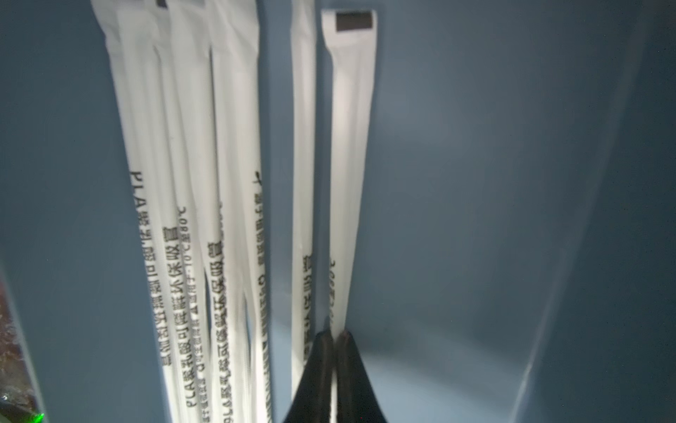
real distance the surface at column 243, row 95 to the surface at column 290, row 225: 4.7 centimetres
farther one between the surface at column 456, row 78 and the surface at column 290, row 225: the surface at column 290, row 225
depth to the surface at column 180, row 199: 9.3 centimetres
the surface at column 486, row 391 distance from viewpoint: 9.2 centimetres
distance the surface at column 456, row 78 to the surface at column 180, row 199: 10.3 centimetres
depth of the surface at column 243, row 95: 8.0 centimetres
